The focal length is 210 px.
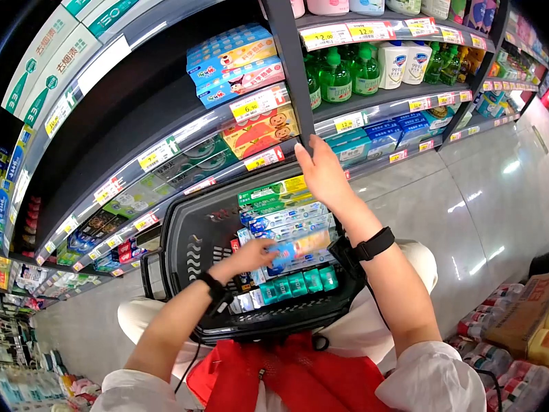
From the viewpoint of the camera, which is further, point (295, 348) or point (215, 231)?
point (215, 231)

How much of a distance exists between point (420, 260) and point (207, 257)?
61.5cm

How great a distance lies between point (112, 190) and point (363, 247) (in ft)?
1.67

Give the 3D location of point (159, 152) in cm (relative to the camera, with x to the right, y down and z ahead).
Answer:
(-22.3, -10.8, 36.2)

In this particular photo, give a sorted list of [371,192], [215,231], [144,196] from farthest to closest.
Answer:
[371,192] → [215,231] → [144,196]

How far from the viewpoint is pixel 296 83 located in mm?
321

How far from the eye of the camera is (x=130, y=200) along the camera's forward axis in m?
0.48

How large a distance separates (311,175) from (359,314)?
244 millimetres

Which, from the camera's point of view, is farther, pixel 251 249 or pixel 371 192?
pixel 371 192

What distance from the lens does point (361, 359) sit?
0.27 metres

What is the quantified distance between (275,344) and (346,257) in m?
0.28

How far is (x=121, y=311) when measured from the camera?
36.9cm

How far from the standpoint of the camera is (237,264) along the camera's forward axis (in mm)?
413

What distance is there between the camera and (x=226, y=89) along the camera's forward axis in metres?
0.31

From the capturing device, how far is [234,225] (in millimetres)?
772

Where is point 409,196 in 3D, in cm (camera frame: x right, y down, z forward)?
(59.0, -5.2, 79.2)

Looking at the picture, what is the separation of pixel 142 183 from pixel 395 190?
3.035ft

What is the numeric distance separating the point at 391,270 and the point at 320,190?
0.14 metres

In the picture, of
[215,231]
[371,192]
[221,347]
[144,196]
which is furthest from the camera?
[371,192]

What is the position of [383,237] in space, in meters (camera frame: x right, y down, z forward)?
(0.141, 0.039, 0.247)

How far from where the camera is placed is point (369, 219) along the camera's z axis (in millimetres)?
263

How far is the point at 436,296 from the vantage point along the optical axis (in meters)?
0.70
